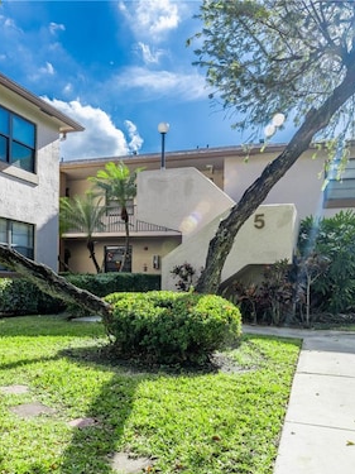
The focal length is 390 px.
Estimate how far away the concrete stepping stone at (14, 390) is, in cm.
400.8
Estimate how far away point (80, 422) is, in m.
3.180
